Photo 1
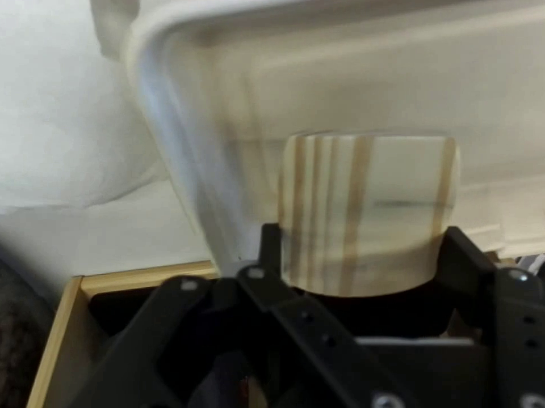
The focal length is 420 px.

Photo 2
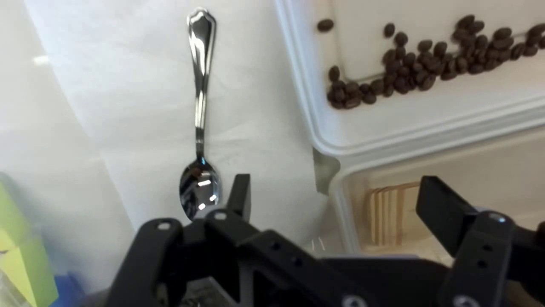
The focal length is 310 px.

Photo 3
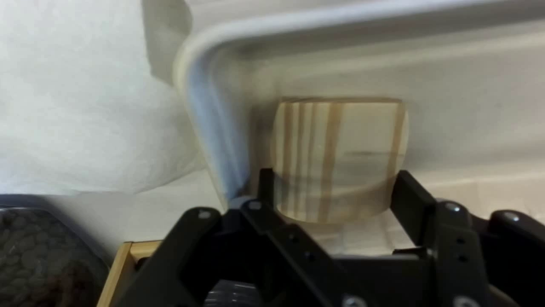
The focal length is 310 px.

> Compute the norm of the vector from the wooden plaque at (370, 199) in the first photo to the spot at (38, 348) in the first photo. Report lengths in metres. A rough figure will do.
The distance is about 0.20 metres.
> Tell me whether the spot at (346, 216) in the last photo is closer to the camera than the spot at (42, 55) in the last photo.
No
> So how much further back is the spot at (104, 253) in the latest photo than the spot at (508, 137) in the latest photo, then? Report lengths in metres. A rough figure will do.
Just about 0.06 metres.
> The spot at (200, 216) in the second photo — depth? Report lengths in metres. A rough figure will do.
0.28 metres, roughly.
